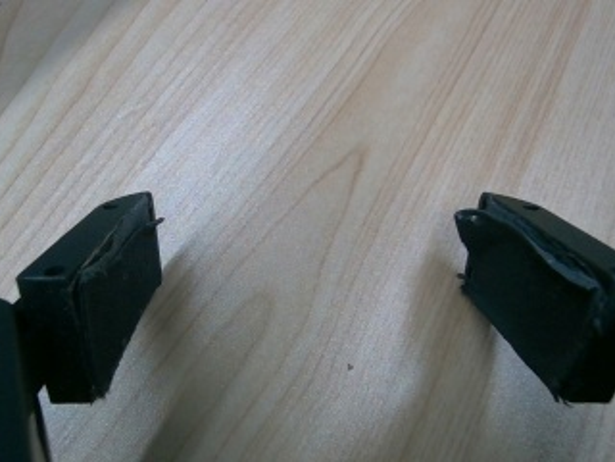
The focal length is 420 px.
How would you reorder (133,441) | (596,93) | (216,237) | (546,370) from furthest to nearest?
(596,93) > (216,237) > (133,441) > (546,370)

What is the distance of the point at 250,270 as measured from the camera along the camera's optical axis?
10.4 centimetres

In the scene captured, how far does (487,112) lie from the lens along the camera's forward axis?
12.9 centimetres

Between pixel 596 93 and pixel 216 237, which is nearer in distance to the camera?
pixel 216 237

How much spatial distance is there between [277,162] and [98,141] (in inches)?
2.05

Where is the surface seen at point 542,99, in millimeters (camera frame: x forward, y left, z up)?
(133, -73, 41)

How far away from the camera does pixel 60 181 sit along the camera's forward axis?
4.37 inches

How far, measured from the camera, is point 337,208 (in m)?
0.11

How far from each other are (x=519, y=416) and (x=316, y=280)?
5.4 centimetres

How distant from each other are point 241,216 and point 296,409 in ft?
0.16

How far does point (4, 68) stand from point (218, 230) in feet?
0.30

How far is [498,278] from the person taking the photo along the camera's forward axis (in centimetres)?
7.5

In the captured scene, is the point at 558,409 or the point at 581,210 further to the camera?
the point at 581,210

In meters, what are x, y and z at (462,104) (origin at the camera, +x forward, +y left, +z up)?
(0.130, -0.047, 0.038)

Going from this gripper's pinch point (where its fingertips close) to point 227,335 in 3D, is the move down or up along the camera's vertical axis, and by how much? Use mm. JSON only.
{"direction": "down", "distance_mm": 29}

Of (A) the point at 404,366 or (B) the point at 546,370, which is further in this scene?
(A) the point at 404,366

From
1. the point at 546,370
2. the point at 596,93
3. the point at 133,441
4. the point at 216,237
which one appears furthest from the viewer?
the point at 596,93

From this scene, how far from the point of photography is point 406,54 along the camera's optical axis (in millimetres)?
137

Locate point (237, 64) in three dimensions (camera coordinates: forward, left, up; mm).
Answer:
(132, 23, 53)

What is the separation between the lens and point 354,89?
0.427ft

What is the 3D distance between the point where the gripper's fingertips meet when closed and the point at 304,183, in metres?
0.01

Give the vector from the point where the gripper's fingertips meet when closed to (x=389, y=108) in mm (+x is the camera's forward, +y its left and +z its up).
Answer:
(20, -26, 32)

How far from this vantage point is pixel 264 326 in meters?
0.10

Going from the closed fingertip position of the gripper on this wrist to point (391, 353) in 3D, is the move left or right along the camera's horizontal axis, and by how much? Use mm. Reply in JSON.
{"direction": "right", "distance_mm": 21}

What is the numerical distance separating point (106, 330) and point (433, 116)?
4.16 inches

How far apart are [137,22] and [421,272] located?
0.12 meters

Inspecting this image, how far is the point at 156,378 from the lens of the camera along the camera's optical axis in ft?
0.30
